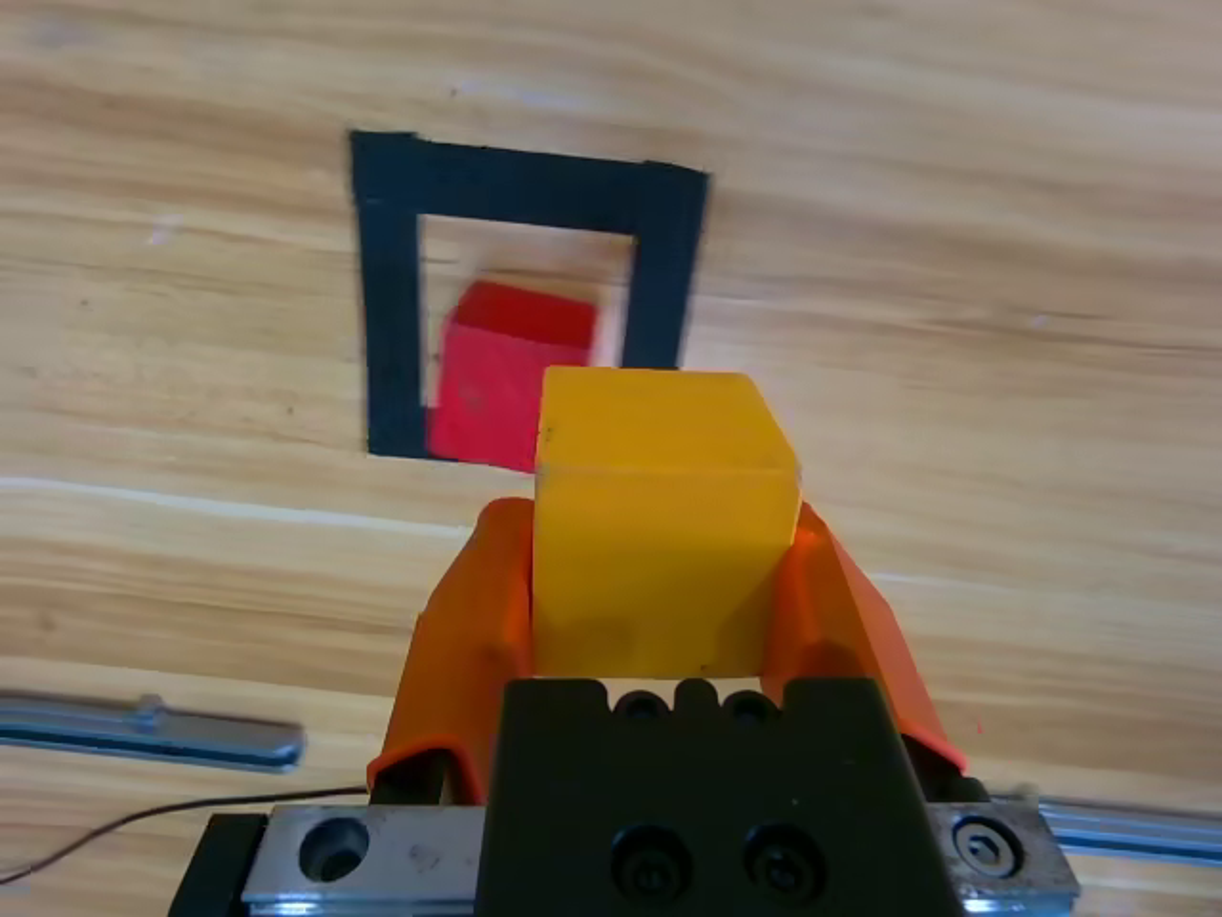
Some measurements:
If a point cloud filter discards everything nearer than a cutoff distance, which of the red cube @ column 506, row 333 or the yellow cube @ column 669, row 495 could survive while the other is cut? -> the red cube
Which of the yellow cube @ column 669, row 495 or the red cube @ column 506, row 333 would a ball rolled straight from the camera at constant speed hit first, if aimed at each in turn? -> the yellow cube
